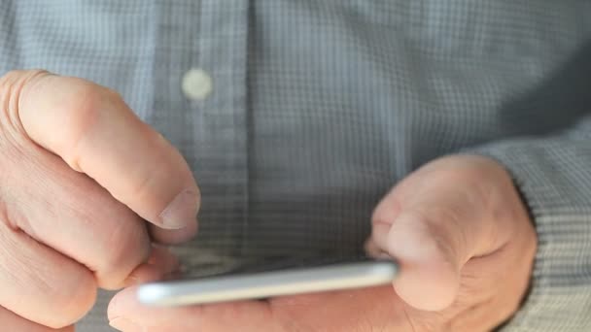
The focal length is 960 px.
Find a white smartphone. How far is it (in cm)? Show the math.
Pixel: (271, 281)
Endpoints: (137, 294), (398, 269)
Size in the image = sqrt((398 - 137)^2 + (294 - 269)^2) = 262 px
True size ≈ 7.6 cm
Distance = focal length * true size / size in the image = 960 * 7.6 / 262 = 27.8 cm
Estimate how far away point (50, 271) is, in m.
0.339
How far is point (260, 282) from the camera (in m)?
0.278
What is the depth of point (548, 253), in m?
0.390
